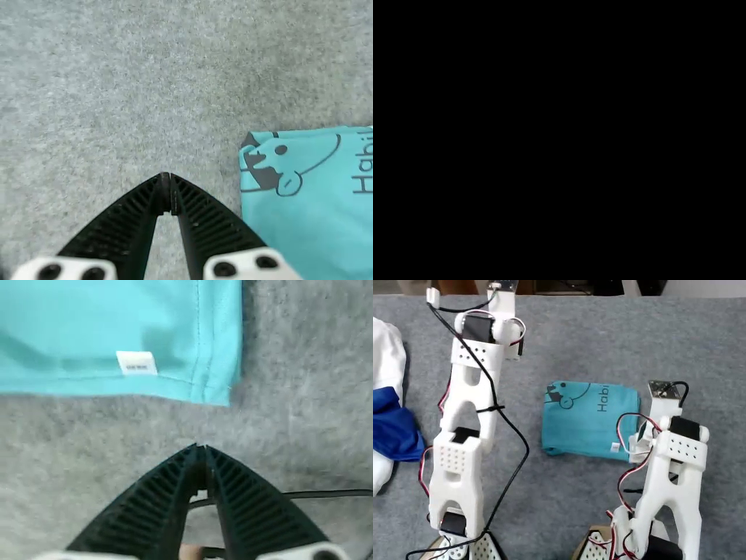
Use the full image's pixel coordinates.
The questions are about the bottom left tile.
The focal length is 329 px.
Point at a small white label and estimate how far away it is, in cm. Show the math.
Location: (136, 363)
Edges: (119, 363), (154, 362)
Apparent size = sqrt((154 - 119)^2 + (363 - 362)^2) = 35 px
Real size ≈ 1.7 cm
Distance from the camera = focal length * real size / apparent size = 329 * 1.7 / 35 = 16.0 cm
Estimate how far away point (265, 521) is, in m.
0.092
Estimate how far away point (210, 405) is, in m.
0.172
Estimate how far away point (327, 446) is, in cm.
17.9
